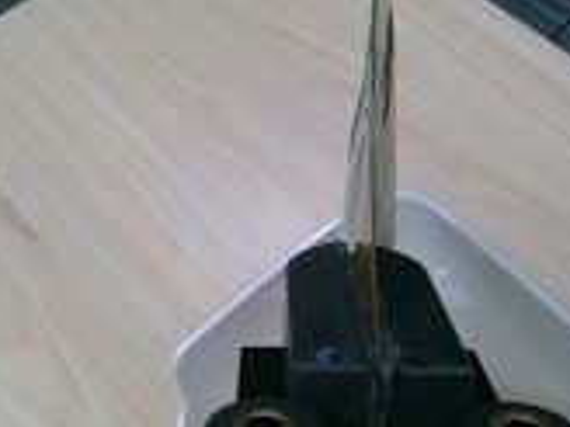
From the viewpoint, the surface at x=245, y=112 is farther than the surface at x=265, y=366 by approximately 14.3 inches.
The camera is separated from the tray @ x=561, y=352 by 11.6 inches.
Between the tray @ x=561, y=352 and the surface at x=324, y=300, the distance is 9.0 inches.
